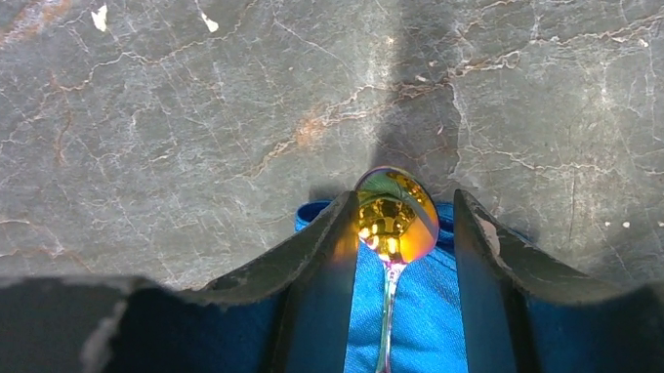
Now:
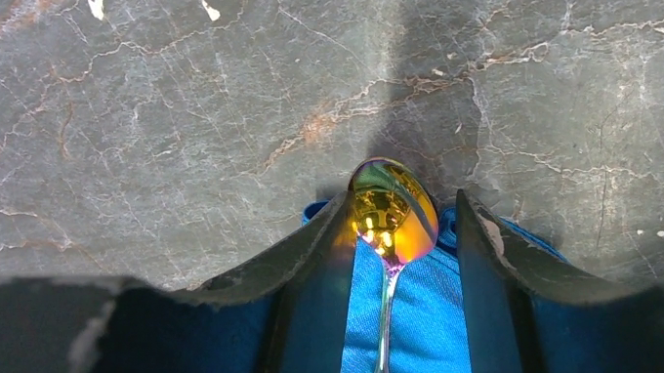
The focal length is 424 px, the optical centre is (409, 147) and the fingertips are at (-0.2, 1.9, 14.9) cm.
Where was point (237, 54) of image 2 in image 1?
[234, 63]
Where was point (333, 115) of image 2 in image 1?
[324, 119]
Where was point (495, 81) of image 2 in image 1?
[473, 86]
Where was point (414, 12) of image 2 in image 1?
[399, 24]
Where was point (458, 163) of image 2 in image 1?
[440, 162]
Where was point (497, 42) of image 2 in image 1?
[474, 51]
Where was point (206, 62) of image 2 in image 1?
[204, 70]
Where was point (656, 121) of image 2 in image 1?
[617, 121]
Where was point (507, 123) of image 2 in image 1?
[484, 124]
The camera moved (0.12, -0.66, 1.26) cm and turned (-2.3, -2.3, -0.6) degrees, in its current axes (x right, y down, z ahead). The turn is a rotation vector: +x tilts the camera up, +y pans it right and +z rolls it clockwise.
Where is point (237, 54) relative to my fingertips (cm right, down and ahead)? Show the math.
Same point in image 1: (234, 63)
Lens distortion: small
With the camera's turn undone = (234, 63) rotated by (2.3, 2.3, 0.6) degrees = (253, 45)
Parallax in x = 253 − 237 = 16 px
Pixels from centre = 253 − 409 = -156 px
Depth = (focal length × move right − pixels from centre × move ahead) / parallax = (424 × 0.12 − (-156) × 1.26) / 16 = (50.88 − (-196.56)) / 16 = 247.44 / 16 = 15.5 cm
Right of the camera = (x − centre x) × depth / focal length = (237 − 409) × 15.5 / 424 = -6.3 cm
Down from the camera = (y − centre y) × depth / focal length = (54 − 147) × 15.5 / 424 = -3.4 cm
From the fingertips = (right, down, depth) − fingertips = (-6.3, -3.4, 15.5) − (-0.2, 1.9, 14.9) = (-6.1, -5.3, 0.6) cm
Between the fingers? no
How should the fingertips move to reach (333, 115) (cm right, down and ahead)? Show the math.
Same point in image 1: (324, 119)
Lens distortion: small
With the camera's turn undone = (324, 119) rotated by (2.3, 2.3, 0.6) degrees = (342, 101)
Parallax in y = 101 − 115 = -14 px
Pixels from centre = 101 − 147 = -46 px
Depth = (focal length × move down − pixels from centre × move ahead) / parallax = (424 × (-0.66) − (-46) × 1.26) / (-14) = (-279.84 − (-57.96)) / (-14) = -221.88 / (-14) = 15.8 cm
Right of the camera = (x − centre x) × depth / focal length = (333 − 409) × 15.8 / 424 = -2.8 cm
Down from the camera = (y − centre y) × depth / focal length = (115 − 147) × 15.8 / 424 = -1.2 cm
From the fingertips = (right, down, depth) − fingertips = (-2.8, -1.2, 15.8) − (-0.2, 1.9, 14.9) = (-2.6, -3.1, 0.9) cm
Between the fingers? no
